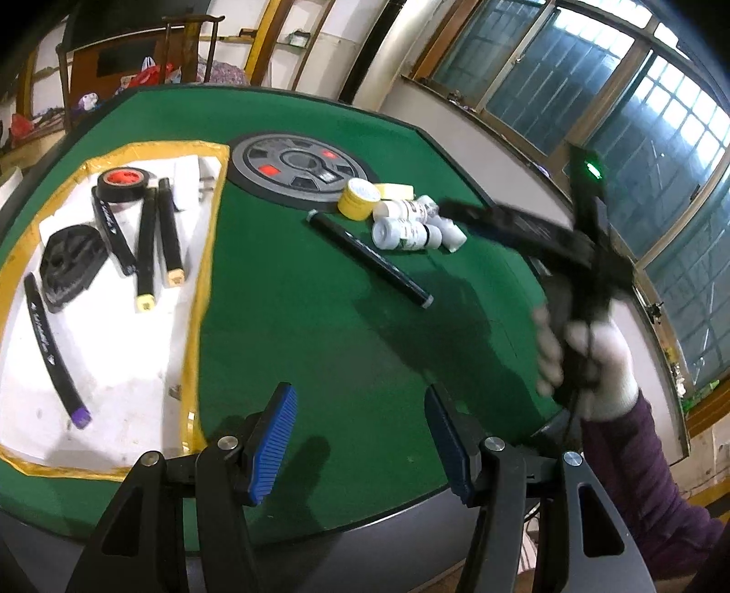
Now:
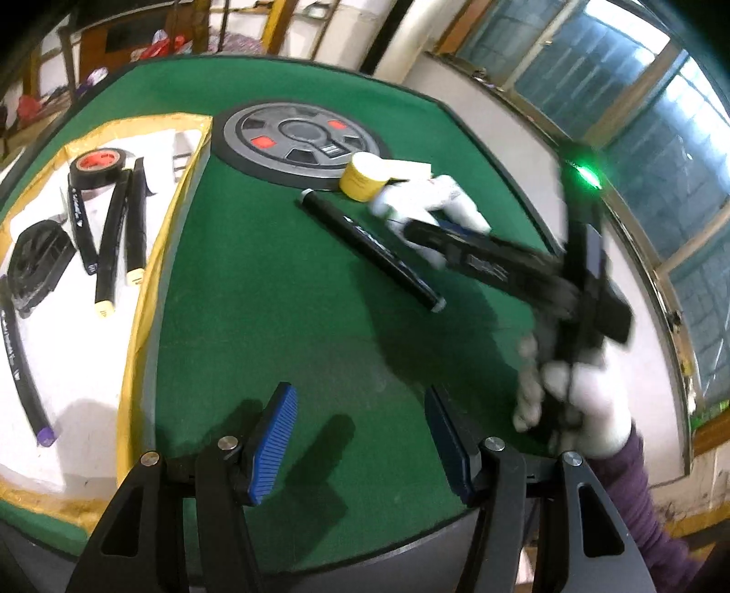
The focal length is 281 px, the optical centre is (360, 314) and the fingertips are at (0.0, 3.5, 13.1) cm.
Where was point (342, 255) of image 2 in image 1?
[346, 265]
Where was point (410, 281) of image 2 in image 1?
[403, 283]
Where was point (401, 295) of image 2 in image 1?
[397, 295]
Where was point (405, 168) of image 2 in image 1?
[392, 190]
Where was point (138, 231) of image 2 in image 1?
[174, 240]
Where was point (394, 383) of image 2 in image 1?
[399, 368]
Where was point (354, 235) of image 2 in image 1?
[355, 247]
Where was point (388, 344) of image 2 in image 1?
[391, 336]
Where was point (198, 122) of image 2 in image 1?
[216, 149]
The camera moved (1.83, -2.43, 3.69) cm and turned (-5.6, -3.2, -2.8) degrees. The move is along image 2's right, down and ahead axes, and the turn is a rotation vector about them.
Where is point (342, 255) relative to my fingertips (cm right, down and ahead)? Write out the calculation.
Match in image 1: (346, 265)
Lens distortion: small
Corrected for the turn = (346, 265) rotated by (5.6, 3.2, 2.8) degrees = (365, 236)
Parallax in x = 365 - 342 = 23 px
Pixels from centre = 365 - 360 = 5 px
Depth = (focal length · move right - pixels from centre · move ahead) / parallax = (281 · 1.83 - 5 · 3.69) / 23 = (514.23 - 18.45) / 23 = 495.78 / 23 = 21.6 cm
Right of the camera = (x - centre x) · depth / focal length = (342 - 360) · 21.6 / 281 = -1.4 cm
Down from the camera = (y - centre y) · depth / focal length = (255 - 314) · 21.6 / 281 = -4.5 cm
Offset = (right, down, depth) - fingertips = (-1.4, -4.5, 21.6) - (0.0, 3.5, 13.1) = (-1.4, -8.0, 8.5) cm
Is that point where the fingertips would close? no
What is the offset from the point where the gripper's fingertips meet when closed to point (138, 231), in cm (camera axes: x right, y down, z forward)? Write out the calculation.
Match in image 1: (174, 240)
Lens distortion: too large to triangulate
Depth by eye ≈ 13.6 cm
Right of the camera ≈ -14.6 cm
Down from the camera ≈ -5.4 cm
Offset = (right, down, depth) - fingertips = (-14.6, -5.4, 13.6) - (0.0, 3.5, 13.1) = (-14.6, -8.9, 0.5) cm
Is that point where the fingertips would close? no
